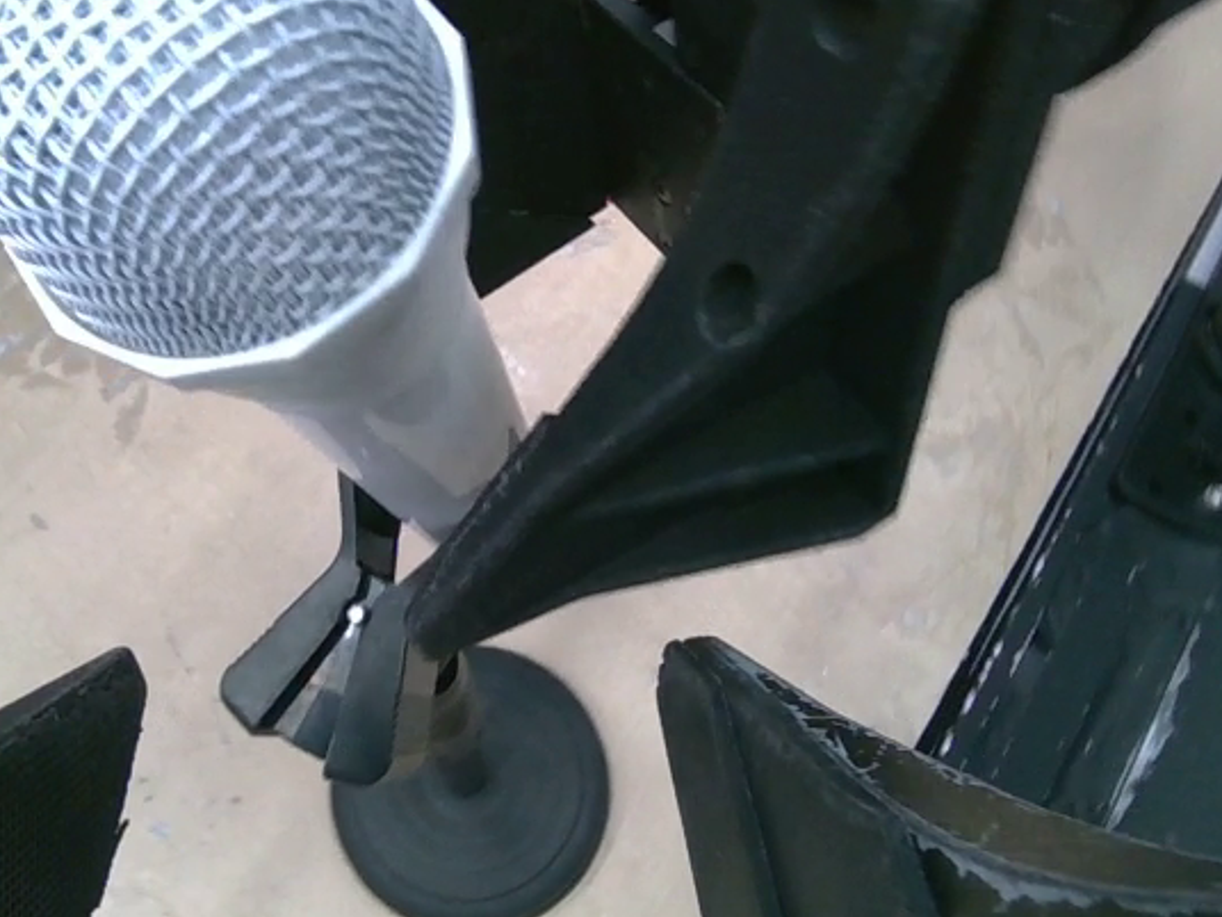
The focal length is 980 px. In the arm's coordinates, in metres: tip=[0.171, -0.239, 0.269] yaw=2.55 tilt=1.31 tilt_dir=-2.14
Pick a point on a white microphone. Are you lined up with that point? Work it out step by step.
White microphone: at (188, 96)
Where the gripper would land, going straight down: (498, 863)
Error right in the image ≈ -0.008 m
Error up in the image ≈ 0.019 m
Image right, in the arm's axes = (cos(yaw), sin(yaw)) = (cos(2.55), sin(2.55)) = (-0.830, 0.558)
Image up, in the arm's axes = (-sin(yaw), cos(yaw)) = (-0.558, -0.830)
Move = error right * image right + error up * image up = -0.008 * (-0.830, 0.558) + 0.019 * (-0.558, -0.830) = (-0.004, -0.020) m
Goal = tip + move = (0.171, -0.239) + (-0.004, -0.020) = (0.167, -0.259) m
Distance to move = sqrt((-0.004)^2 + (-0.020)^2) = 0.02040 m
Lined up (within 0.02 m)? 0.02040 >= 0.02, so no
